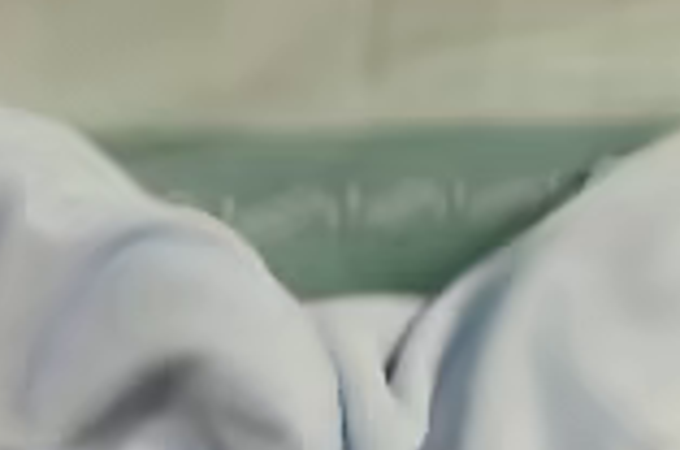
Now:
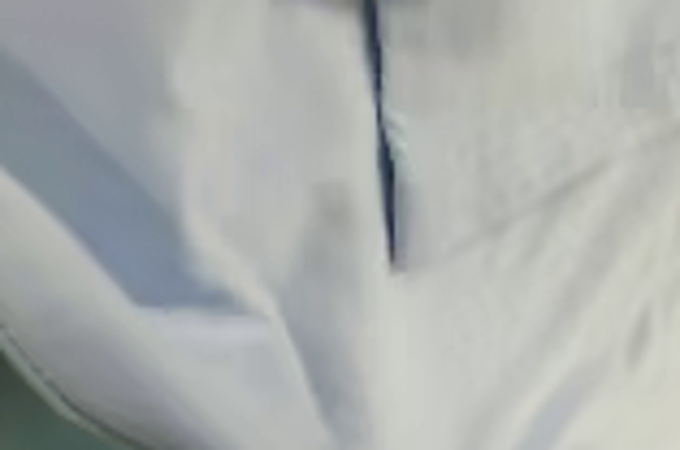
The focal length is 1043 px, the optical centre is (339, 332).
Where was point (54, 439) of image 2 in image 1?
out of view
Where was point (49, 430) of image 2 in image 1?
out of view
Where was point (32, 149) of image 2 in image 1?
out of view
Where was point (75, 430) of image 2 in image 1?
out of view
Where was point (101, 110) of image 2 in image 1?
out of view
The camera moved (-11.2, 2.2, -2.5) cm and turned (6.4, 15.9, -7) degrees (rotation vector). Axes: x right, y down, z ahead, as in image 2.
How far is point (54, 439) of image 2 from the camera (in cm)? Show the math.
Match in image 1: out of view, so can't triangulate
Depth by eye ≈ 18.8 cm
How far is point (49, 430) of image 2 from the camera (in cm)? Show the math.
Match in image 1: out of view, so can't triangulate
Depth by eye ≈ 18.7 cm
